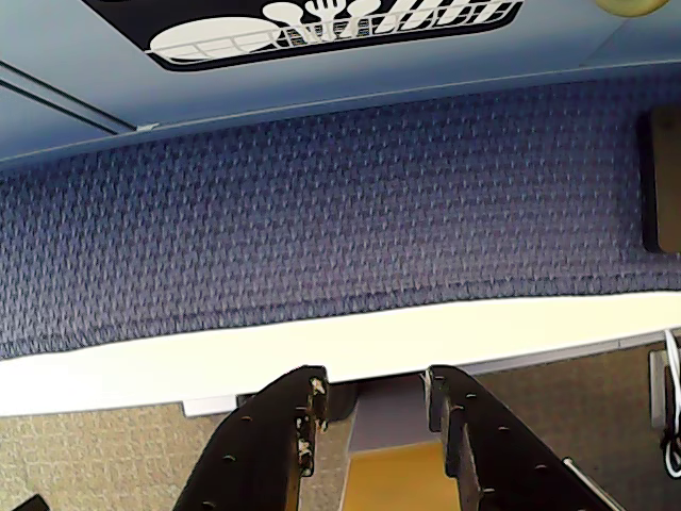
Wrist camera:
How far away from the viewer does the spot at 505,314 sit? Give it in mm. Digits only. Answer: 340
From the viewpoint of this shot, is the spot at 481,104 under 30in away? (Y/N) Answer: Y
